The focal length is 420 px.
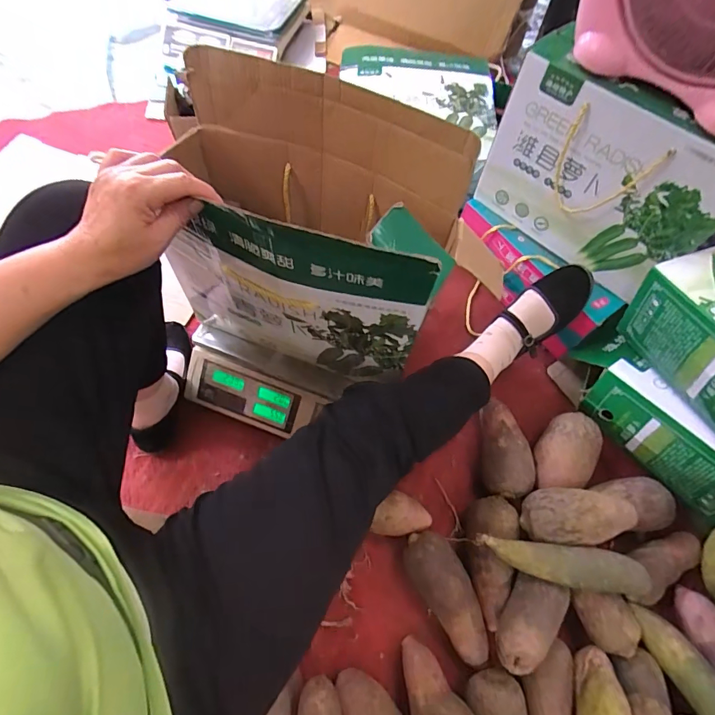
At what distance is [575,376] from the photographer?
0.833 meters

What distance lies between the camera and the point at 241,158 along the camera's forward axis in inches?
22.58

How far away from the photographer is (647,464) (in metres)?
0.702

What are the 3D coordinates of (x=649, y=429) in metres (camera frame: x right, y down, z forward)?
(0.463, 0.115, 0.667)

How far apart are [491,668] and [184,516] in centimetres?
47.7

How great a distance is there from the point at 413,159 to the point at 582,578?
0.581 meters

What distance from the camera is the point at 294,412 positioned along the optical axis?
2.355 ft

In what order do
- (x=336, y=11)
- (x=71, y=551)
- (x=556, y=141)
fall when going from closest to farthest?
(x=71, y=551) < (x=556, y=141) < (x=336, y=11)

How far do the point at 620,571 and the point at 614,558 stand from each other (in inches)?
0.64

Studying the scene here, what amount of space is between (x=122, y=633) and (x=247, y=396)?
0.452 m

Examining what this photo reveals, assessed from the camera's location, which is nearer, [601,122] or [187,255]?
[187,255]

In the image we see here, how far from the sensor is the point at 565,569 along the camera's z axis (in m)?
0.571

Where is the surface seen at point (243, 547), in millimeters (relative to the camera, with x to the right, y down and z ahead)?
(-108, 181, 400)

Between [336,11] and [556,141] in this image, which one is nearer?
[556,141]

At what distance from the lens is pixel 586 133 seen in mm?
618

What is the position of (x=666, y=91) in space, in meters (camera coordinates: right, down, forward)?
(0.420, -0.361, 0.571)

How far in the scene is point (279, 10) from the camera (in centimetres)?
126.5

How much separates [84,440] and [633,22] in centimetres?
84.6

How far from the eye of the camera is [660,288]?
613mm

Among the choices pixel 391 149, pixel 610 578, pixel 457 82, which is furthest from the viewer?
pixel 457 82

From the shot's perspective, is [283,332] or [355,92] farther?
[283,332]

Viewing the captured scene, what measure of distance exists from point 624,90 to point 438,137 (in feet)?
1.121

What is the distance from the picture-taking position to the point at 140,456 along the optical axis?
714 millimetres
